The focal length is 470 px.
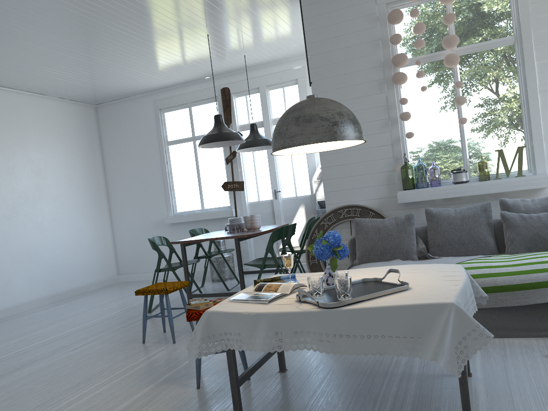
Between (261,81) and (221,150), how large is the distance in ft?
4.77

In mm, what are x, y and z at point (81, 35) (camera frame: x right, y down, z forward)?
(-2441, -2272, 6021)

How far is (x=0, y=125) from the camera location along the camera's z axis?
7666 millimetres

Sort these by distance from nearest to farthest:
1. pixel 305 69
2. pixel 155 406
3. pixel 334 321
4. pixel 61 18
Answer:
pixel 334 321 → pixel 155 406 → pixel 61 18 → pixel 305 69

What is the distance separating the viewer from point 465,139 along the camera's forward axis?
16.8 feet

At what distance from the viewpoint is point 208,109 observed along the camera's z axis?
8876mm

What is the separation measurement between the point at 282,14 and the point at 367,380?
4767 millimetres

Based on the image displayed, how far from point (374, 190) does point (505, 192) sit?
1.36m

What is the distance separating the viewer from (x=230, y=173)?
8721 millimetres

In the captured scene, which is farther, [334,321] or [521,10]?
[521,10]

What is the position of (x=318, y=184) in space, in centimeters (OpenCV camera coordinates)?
(70, -47, 747)

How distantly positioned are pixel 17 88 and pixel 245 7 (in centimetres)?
452

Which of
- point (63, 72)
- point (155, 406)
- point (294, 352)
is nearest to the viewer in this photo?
point (155, 406)

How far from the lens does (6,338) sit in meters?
5.89

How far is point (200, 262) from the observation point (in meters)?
9.11

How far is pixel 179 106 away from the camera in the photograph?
9049 mm

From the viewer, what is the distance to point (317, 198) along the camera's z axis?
750 cm

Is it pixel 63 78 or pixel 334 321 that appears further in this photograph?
pixel 63 78

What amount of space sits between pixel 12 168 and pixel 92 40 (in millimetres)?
2880

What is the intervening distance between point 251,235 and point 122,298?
3218mm

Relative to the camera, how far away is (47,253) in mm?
8253

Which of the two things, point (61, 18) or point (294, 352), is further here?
point (61, 18)

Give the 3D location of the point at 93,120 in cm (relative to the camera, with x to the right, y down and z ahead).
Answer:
(-367, -191, 967)
